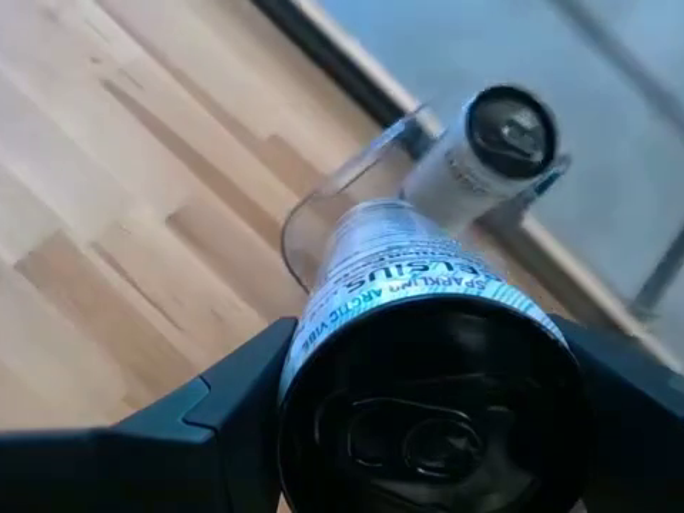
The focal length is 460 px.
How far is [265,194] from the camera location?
0.375 m

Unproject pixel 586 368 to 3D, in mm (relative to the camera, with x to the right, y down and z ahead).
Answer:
(43, 20, 79)

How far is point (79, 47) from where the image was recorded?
0.371 m

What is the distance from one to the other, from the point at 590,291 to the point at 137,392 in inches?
14.84

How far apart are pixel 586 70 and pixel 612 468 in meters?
1.757

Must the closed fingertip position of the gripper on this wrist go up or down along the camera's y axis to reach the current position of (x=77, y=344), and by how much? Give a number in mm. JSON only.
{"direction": "down", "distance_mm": 42}

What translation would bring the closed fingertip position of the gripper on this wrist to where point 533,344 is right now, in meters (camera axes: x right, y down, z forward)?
(0.012, -0.004, -0.036)

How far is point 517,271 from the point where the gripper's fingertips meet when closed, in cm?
31.8

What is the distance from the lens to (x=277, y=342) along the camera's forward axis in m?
0.091

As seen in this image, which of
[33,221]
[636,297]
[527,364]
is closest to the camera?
[527,364]

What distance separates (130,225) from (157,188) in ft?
0.111

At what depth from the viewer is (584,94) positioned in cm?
147.7

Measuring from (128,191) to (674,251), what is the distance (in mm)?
1645

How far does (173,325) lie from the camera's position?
0.346 m

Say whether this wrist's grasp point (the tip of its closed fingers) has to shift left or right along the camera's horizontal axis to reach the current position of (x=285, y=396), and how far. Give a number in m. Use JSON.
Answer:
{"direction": "left", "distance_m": 0.028}

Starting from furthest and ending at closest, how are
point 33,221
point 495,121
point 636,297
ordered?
point 636,297
point 33,221
point 495,121

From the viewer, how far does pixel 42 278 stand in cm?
33.8

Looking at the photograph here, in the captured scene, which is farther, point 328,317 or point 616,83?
point 616,83

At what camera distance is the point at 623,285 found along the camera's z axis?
4.527 feet

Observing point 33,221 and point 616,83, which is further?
point 616,83

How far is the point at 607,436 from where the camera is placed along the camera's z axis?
7.3 centimetres

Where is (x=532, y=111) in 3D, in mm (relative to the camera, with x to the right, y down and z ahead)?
(103, -78, 242)

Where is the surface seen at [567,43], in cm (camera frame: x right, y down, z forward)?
(76.5, -72.3, 150.4)

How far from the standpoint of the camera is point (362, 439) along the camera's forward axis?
0.242 feet

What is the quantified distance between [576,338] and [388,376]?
4.2cm

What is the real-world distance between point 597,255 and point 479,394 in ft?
4.981

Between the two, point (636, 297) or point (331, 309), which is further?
point (636, 297)
